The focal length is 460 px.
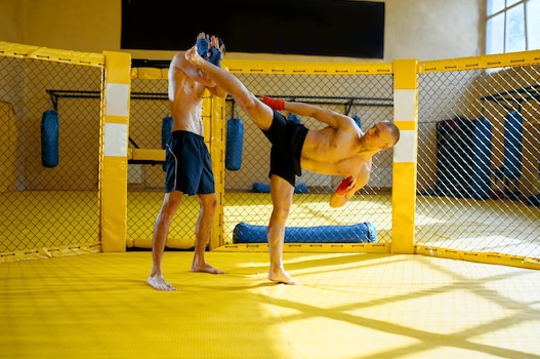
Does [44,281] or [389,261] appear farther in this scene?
[389,261]

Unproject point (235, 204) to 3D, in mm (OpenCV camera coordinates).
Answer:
(-652, 470, 8567)

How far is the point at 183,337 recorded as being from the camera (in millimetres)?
2088

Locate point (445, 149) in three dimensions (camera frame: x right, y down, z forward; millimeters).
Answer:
(4060, -700, 10570)

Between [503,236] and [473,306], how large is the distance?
3189 mm

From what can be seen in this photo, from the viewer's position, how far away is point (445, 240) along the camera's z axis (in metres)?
5.08

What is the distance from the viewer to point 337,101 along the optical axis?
11502mm

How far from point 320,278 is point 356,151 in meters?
0.96

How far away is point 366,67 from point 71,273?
3.05m

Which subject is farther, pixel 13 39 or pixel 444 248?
pixel 13 39

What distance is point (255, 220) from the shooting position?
21.7 ft

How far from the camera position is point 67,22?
37.2 feet

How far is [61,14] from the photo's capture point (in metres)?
11.3

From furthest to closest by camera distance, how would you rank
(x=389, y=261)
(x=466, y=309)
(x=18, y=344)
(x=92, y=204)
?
(x=92, y=204)
(x=389, y=261)
(x=466, y=309)
(x=18, y=344)

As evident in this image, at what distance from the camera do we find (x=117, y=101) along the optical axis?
404 cm

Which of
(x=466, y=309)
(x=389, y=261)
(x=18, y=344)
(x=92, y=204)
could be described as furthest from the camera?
(x=92, y=204)

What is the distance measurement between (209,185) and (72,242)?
1.96m

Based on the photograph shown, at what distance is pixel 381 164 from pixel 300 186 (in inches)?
81.7

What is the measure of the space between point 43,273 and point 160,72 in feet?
6.51

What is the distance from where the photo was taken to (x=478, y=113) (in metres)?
11.2

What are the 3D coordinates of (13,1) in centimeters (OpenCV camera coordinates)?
(-588, -408, 1052)

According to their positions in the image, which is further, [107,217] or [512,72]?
[512,72]

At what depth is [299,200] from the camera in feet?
30.6
